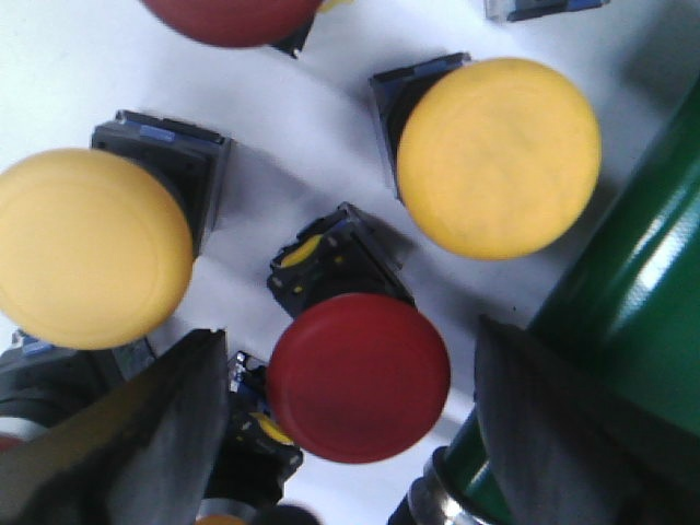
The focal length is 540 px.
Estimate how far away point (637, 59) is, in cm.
17.0
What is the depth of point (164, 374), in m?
0.09
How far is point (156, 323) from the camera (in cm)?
10.4
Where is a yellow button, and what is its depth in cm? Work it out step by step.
Location: (499, 159)
Endpoints: (397, 159), (599, 159)
Apparent size = 599 - 397 = 202 px
Real size ~ 3.8 cm
Depth = focal length * real size / apparent size = 540 * 3.8 / 202 = 10.2 cm
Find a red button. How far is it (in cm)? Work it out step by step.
Location: (358, 372)
Endpoints: (268, 378), (448, 378)
Apparent size = 448 - 268 = 180 px
Real size ~ 3.8 cm
Depth = focal length * real size / apparent size = 540 * 3.8 / 180 = 11.4 cm
